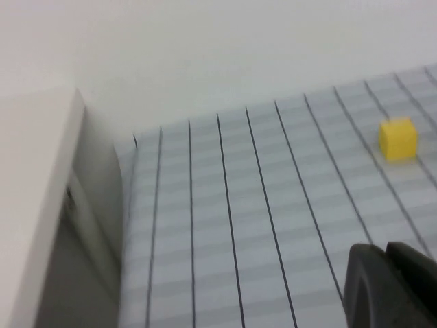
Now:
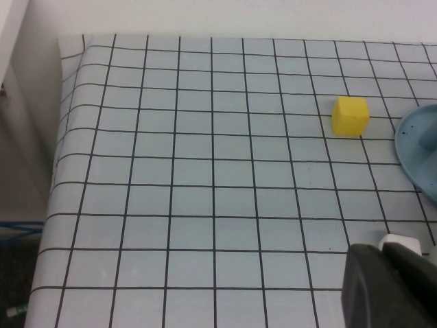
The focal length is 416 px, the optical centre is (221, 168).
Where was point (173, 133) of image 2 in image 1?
[225, 193]
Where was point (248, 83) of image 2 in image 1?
[288, 134]
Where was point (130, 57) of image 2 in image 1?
[176, 140]
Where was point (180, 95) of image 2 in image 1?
[226, 159]
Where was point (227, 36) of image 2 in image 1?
[260, 102]
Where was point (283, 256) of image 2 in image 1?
hidden
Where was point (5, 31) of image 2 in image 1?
[64, 139]
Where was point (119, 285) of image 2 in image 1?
out of view
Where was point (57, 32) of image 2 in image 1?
[111, 137]
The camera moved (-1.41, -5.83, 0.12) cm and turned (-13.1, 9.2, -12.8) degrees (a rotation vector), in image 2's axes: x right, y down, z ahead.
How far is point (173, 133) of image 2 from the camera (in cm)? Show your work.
Same point in image 1: (225, 193)
Lens distortion: small
With the camera's turn undone = (225, 193) rotated by (13.1, -9.2, 12.8) degrees = (163, 90)
Parallax in y = 90 - 133 = -43 px
Pixels from centre = 90 - 168 = -78 px
Depth = (focal length * move down - pixels from centre * move ahead) / parallax = (416 * (-5.83) - (-78) * 0.12) / (-43) = (-2425.28 - (-9.36)) / (-43) = -2415.92 / (-43) = 56.2 cm
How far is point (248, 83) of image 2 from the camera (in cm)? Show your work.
Same point in image 1: (288, 134)
Lens distortion: small
With the camera's turn undone = (288, 134) rotated by (13.1, -9.2, 12.8) degrees = (239, 45)
Parallax in y = 45 - 83 = -38 px
Pixels from centre = 45 - 168 = -123 px
Depth = (focal length * move down - pixels from centre * move ahead) / parallax = (416 * (-5.83) - (-123) * 0.12) / (-38) = (-2425.28 - (-14.76)) / (-38) = -2410.52 / (-38) = 63.4 cm
